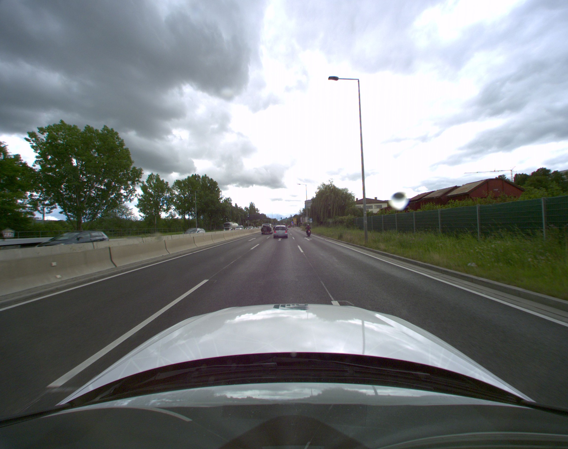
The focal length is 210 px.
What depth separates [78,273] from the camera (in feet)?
20.6

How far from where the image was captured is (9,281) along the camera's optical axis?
188 inches

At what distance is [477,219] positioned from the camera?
1009 centimetres

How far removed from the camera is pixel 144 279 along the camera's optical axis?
20.0 feet

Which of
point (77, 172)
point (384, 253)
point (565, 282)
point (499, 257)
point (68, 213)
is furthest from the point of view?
point (68, 213)

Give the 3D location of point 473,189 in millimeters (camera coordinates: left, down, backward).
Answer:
(-12460, -2250, -14285)

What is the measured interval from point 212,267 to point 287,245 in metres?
9.13

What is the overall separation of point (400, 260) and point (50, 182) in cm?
4227

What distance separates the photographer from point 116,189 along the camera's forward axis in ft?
121

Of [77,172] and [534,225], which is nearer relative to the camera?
[534,225]

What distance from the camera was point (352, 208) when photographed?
47.1 meters

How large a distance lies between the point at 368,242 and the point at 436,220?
4.06 metres

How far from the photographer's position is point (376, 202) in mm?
79299

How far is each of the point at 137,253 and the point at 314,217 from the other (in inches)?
1905

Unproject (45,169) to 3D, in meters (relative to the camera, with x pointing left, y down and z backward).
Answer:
(35.01, -7.71, -30.71)

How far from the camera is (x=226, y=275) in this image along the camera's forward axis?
6490 mm

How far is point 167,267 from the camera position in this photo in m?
8.01

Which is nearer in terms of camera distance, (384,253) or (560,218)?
(560,218)

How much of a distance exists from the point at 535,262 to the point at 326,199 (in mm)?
45897

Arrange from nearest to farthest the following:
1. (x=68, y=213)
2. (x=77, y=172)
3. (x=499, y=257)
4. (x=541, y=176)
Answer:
1. (x=499, y=257)
2. (x=77, y=172)
3. (x=68, y=213)
4. (x=541, y=176)

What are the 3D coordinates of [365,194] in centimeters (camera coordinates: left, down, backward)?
(-526, -192, -1449)

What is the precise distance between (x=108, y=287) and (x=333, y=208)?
49.4m

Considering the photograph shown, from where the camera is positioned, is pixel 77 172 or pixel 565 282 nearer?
pixel 565 282
